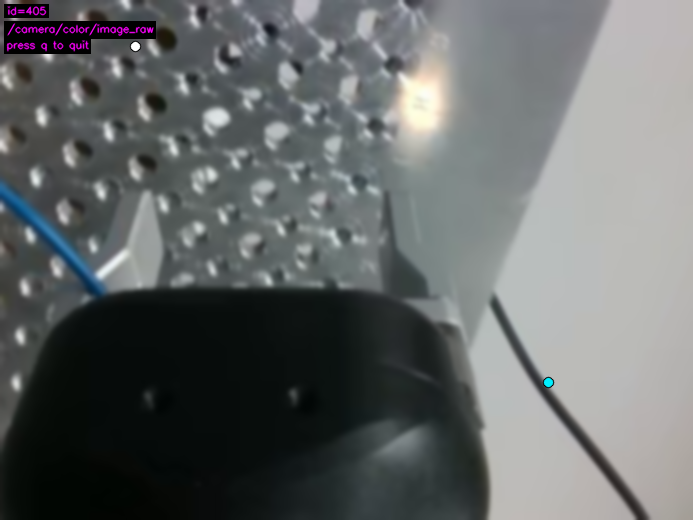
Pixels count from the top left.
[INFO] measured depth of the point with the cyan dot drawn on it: 31 cm.
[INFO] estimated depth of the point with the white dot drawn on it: 20 cm.
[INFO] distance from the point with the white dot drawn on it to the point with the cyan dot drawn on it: 23 cm.
